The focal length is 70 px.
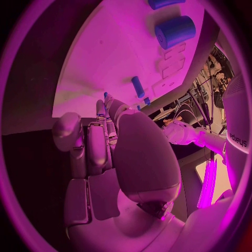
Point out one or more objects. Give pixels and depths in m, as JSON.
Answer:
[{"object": "peg", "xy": [138, 86], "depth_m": 0.137}, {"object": "board", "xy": [105, 69], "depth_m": 0.110}]

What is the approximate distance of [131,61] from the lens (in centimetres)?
11.5

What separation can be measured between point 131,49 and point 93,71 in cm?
7.3

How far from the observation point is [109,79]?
136 mm

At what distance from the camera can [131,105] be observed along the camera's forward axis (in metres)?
0.312

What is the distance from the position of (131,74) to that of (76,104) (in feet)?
0.495

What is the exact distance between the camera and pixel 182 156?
263.3 centimetres

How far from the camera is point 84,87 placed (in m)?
0.126

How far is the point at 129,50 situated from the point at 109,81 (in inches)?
2.68

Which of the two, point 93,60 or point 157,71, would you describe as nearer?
point 93,60

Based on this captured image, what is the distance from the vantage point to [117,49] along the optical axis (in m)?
0.085

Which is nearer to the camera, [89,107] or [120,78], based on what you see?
[120,78]

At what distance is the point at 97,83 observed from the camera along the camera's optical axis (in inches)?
5.29

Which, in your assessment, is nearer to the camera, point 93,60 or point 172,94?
point 93,60

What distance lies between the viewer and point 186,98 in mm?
1050

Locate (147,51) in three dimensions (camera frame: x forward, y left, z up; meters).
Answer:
(0.100, -0.043, 0.111)

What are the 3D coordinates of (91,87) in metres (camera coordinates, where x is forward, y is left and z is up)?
(0.135, 0.070, 0.066)

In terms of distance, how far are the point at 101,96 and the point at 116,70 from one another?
7.5cm
